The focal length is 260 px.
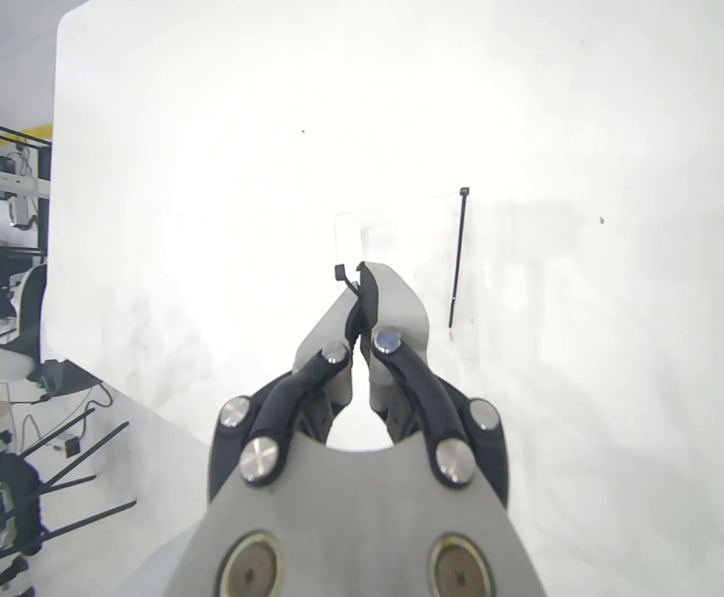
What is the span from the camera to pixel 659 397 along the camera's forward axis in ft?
0.480

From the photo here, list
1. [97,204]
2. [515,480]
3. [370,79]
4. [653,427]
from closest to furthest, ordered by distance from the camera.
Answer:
[653,427], [515,480], [370,79], [97,204]

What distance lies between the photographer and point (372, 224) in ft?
0.718

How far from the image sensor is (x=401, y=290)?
4.24 inches

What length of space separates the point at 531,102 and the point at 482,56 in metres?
0.050

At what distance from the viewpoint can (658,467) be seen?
14.6 centimetres

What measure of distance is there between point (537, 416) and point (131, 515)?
279.3 centimetres

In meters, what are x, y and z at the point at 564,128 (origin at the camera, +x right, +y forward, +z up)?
(0.120, 0.163, 0.098)

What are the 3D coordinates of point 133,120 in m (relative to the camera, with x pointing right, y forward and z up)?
(-0.326, 0.334, 0.212)

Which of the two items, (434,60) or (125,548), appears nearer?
(434,60)

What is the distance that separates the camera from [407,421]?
3.02 inches

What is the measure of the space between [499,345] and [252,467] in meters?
0.170

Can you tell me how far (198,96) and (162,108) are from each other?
2.59 inches

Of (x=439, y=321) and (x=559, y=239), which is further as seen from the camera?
(x=439, y=321)

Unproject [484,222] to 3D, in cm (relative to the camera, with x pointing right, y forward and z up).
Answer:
(7.6, 18.3, 4.2)

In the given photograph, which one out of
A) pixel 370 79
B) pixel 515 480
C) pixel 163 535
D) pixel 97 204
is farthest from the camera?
pixel 163 535

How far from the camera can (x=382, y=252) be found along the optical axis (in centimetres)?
21.6

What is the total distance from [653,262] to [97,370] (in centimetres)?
69.8

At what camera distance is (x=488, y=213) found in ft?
0.597

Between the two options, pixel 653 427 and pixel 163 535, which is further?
pixel 163 535

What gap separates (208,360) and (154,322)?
0.114 metres

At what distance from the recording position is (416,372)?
0.253 ft

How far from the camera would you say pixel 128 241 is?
0.355 m
